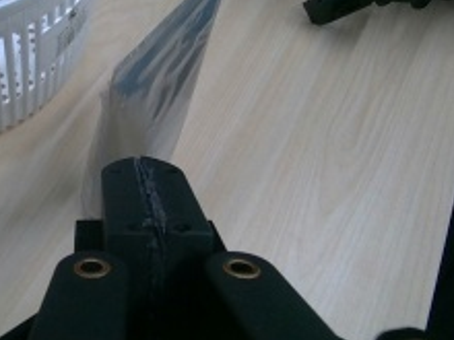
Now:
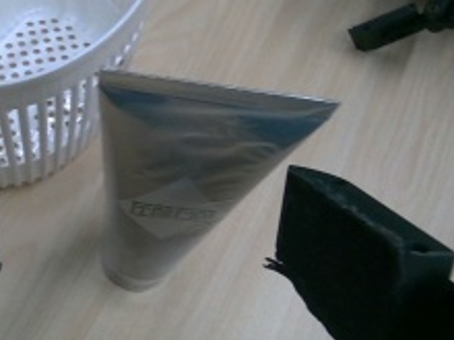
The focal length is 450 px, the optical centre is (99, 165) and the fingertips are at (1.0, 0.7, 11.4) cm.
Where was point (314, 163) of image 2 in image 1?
[264, 126]
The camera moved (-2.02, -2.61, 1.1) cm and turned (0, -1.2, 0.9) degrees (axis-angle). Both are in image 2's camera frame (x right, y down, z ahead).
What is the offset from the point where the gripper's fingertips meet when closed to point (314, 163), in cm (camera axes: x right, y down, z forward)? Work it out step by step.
In image 1: (264, 126)
Lens distortion: small
With the camera's turn undone = (264, 126) rotated by (0, 1.2, -0.9) degrees = (274, 123)
Disparity in x = 274 - 314 = -40 px
Pixels from centre = 274 - 99 = 175 px
Depth = (focal length * move right - pixels from centre * move ahead) / disparity = (450 * (-2.02) - 175 * 1.1) / (-40) = (-909 - 192.5) / (-40) = -1101.5 / (-40) = 27.5 cm
Right of the camera ≈ 13.3 cm
Down from the camera ≈ -0.1 cm
From the fingertips = (right, down, depth) - fingertips = (13.3, -0.1, 27.5) - (1.0, 0.7, 11.4) = (12.3, -0.8, 16.1) cm
If I closed now, would that point be between the fingertips? no
